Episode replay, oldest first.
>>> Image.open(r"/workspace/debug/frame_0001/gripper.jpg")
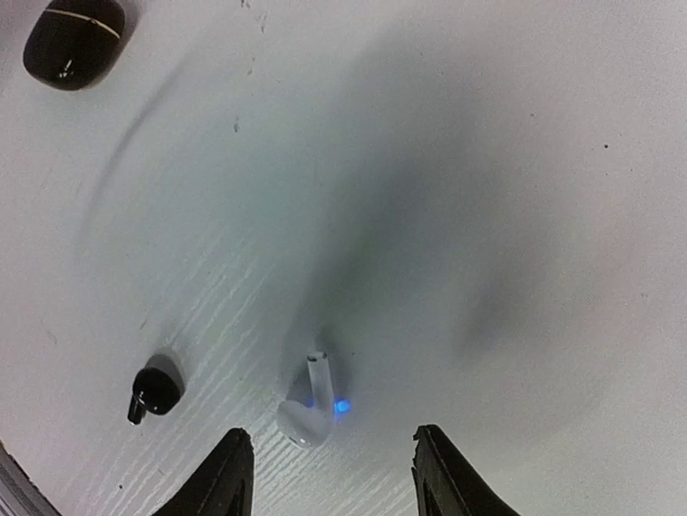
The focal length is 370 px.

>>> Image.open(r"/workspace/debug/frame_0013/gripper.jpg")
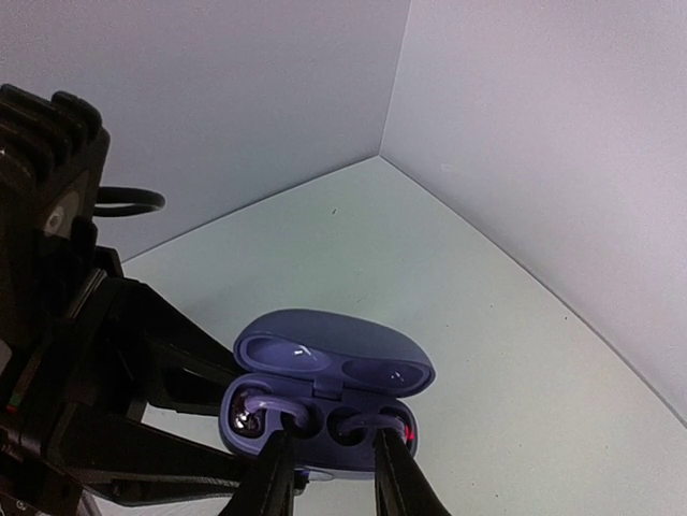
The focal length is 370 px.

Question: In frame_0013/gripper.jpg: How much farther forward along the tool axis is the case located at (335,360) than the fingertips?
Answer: Measured along the approach axis, the fingertips are short of the case located at (335,360) by 2.2 centimeters.

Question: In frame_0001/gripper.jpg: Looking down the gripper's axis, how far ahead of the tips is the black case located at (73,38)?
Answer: Counting only the direction the gripper points, the black case located at (73,38) is ahead of the jaw tips by 7.1 centimeters.

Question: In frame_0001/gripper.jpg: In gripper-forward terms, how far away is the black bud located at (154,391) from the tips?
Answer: Only counting the approach direction, the black bud located at (154,391) is forward of the fingertip plane by 2.1 centimeters.

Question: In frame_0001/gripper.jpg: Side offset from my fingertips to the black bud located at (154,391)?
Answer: I need to move sideways to line up with the black bud located at (154,391), and the move is 6.3 centimeters left.

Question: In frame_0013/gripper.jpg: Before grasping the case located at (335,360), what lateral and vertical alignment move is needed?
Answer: The in-plane displacement between the gripper axis and the case located at (335,360) amounts to 0.1 centimeters right and 1.4 centimeters up.

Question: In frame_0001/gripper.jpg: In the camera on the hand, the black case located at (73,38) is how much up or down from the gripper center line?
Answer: The TCP, moving up or down in the tool frame to center on the black case located at (73,38), needs to go 12.1 centimeters up.

